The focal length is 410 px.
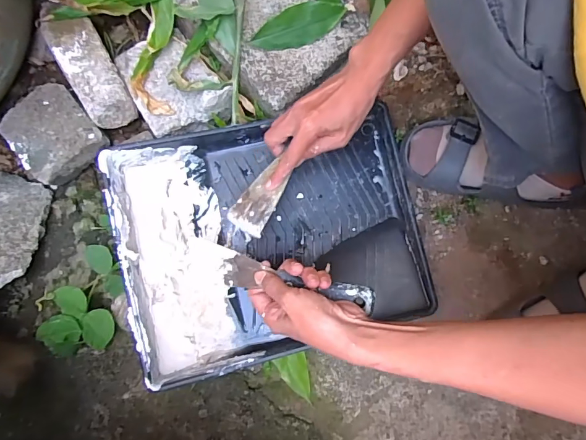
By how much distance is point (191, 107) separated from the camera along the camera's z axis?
1.757ft

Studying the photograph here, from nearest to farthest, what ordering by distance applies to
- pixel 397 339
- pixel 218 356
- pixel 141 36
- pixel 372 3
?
pixel 397 339, pixel 218 356, pixel 372 3, pixel 141 36

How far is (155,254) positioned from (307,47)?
0.323 meters

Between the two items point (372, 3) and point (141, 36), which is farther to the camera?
point (141, 36)

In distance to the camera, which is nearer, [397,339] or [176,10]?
[397,339]

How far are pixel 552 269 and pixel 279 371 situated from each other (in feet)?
1.268

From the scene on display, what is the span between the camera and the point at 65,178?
1.877ft

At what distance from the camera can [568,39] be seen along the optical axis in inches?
8.62

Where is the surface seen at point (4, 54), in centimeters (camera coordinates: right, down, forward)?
(-36.5, -21.0, 51.4)

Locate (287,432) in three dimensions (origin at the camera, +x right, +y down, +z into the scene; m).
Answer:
(-0.006, 0.262, 0.499)

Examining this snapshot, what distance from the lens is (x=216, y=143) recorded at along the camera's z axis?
1.674 ft

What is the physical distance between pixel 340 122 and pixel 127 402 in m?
0.431

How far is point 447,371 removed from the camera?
30.3cm

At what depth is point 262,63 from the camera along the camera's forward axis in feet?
1.669

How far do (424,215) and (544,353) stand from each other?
0.308 m

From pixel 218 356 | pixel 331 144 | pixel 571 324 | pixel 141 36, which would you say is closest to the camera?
pixel 571 324

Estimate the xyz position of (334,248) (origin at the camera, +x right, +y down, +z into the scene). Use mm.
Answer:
(53, 37, 527)

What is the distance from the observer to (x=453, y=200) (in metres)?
0.564

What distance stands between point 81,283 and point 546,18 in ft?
1.859

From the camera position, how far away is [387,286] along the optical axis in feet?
1.712

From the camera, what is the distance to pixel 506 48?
0.239 m

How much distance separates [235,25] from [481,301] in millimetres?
478

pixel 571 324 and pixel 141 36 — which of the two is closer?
pixel 571 324
